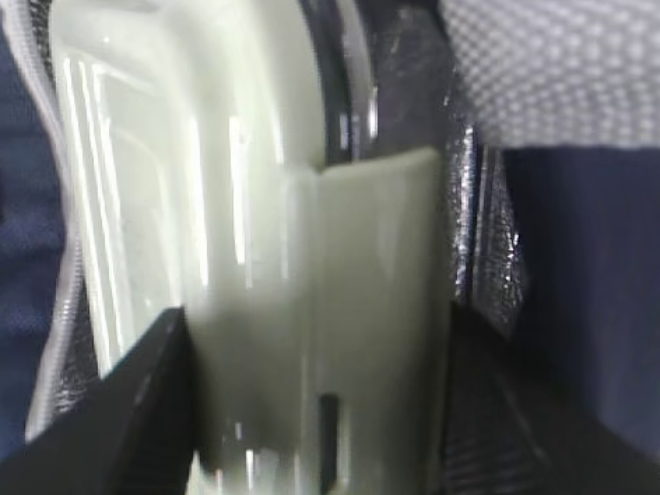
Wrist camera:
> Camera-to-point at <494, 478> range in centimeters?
about 8.5 cm
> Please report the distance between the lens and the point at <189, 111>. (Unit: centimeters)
about 9.0 cm
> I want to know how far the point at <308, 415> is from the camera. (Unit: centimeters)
about 9.3 cm
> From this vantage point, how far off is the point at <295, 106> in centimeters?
about 8.2 cm
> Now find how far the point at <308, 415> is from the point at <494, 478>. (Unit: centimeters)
about 2.5 cm
